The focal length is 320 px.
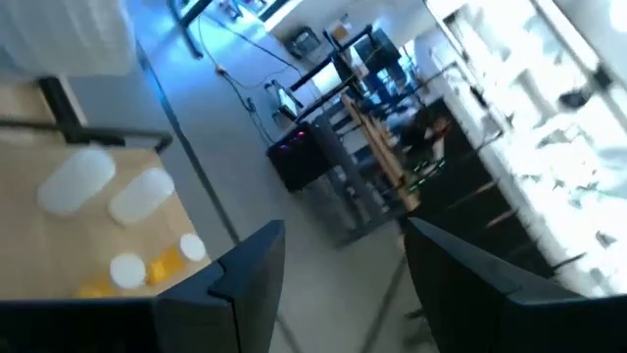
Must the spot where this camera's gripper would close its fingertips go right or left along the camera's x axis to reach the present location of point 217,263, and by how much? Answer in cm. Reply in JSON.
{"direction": "left", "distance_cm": 3.4}

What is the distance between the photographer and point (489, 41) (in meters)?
3.53

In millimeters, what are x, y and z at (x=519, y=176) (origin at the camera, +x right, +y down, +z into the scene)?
(2136, -4, 3366)

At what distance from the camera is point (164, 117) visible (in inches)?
80.12

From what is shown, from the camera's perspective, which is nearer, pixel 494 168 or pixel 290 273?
pixel 290 273

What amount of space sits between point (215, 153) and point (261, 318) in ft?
7.67

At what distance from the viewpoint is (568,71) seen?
125.36 inches

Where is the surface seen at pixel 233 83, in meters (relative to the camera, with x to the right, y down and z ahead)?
(-0.858, -0.920, 3.150)

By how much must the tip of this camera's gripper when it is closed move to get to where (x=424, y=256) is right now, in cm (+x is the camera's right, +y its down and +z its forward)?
(1.9, 0.4, -1.9)

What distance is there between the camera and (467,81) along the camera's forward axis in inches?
139.97

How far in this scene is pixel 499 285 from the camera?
6.2 centimetres

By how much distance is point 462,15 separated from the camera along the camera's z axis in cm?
359.9

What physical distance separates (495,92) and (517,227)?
1.47m

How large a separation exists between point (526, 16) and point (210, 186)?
3498 millimetres

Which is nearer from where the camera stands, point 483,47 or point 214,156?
point 214,156

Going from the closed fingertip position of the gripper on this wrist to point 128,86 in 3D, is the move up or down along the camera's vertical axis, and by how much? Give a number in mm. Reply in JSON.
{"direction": "up", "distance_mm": 566}

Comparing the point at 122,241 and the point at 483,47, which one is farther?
the point at 483,47

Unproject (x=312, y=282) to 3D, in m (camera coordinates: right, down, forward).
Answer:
(-0.061, 0.827, 2.465)

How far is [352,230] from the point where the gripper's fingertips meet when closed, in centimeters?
368.8

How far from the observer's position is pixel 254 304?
70mm

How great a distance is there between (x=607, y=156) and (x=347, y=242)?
272.6cm

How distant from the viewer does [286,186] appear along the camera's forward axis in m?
2.93

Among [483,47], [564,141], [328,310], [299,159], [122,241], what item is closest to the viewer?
[122,241]

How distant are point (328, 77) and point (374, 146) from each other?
4.946ft

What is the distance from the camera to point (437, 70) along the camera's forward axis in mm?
3661

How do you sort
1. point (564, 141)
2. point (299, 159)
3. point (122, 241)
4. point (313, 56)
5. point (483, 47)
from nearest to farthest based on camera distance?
point (122, 241) < point (299, 159) < point (564, 141) < point (483, 47) < point (313, 56)

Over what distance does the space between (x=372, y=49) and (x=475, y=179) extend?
69.00 inches
